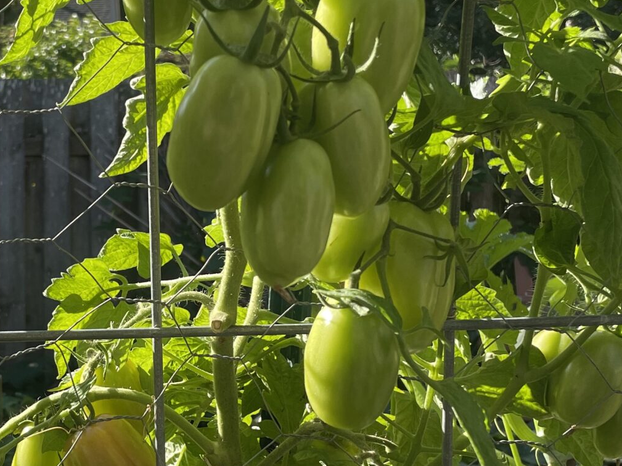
1. Estimate depth: the green tomato near (x=288, y=212).
90 cm.
2. What depth would a depth sensor at the camera report for pixel (x=343, y=39)?
95 cm.
3. Guess how far pixel (x=259, y=39) is from the lens.
90 cm.
4. how far away is pixel (x=182, y=368) from the camera in this shot
118 cm.
5. Estimate the camera's range to pixel (x=316, y=183).
90 cm.
